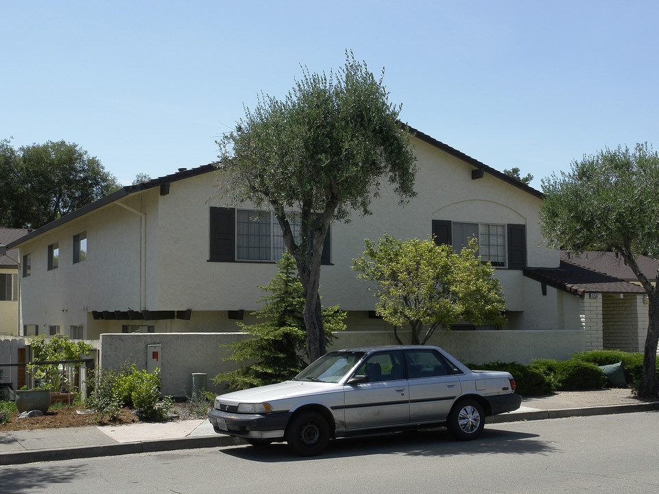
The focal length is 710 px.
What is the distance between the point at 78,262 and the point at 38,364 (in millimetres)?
10376

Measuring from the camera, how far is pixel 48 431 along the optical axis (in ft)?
35.7

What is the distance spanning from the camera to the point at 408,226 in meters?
20.0

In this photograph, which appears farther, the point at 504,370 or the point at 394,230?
the point at 394,230

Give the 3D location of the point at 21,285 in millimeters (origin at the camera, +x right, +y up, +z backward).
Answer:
(-12640, -1591, -28908)

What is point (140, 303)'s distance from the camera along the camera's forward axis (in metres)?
17.6

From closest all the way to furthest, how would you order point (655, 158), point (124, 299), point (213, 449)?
point (213, 449)
point (655, 158)
point (124, 299)

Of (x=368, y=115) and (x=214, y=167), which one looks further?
(x=214, y=167)

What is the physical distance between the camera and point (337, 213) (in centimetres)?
1345

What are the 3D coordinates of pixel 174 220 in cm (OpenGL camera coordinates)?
(-376, 64, -1707)

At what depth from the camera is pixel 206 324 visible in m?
17.9

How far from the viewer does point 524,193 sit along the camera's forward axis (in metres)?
21.9

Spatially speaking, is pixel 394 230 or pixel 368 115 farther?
pixel 394 230

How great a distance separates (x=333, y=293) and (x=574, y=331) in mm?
6533

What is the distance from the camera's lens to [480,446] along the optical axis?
10.1m

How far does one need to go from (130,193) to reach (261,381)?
5.89 m

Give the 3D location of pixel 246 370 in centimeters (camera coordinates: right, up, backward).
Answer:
(-164, -245, -1402)

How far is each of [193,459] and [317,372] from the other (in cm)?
223

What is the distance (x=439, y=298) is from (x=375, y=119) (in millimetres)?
4810

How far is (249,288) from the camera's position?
17.8m

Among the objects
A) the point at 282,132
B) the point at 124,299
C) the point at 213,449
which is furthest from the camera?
the point at 124,299

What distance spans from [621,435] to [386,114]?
21.9 feet

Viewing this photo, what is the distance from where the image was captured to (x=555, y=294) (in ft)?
67.2
